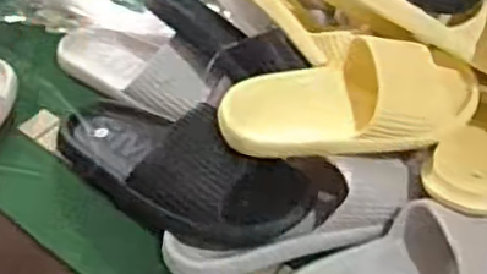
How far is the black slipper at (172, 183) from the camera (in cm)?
70.4
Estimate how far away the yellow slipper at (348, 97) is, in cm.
68.2
